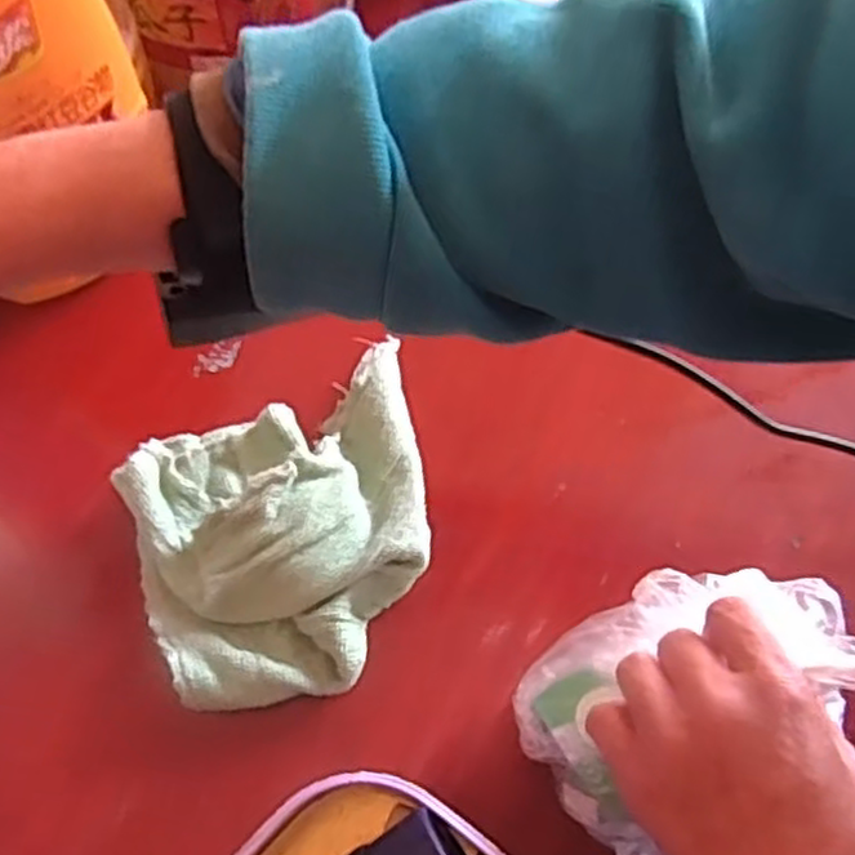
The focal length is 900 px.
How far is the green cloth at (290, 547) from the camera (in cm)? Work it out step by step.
Edges: (266, 407), (339, 696)
Physical size ≈ 14.4 cm
Size in the image = √((339 − 266)² + (696 − 407)²) = 298 px
Depth = focal length × physical size / size in the image = 900 × 14.4 / 298 = 43.5 cm
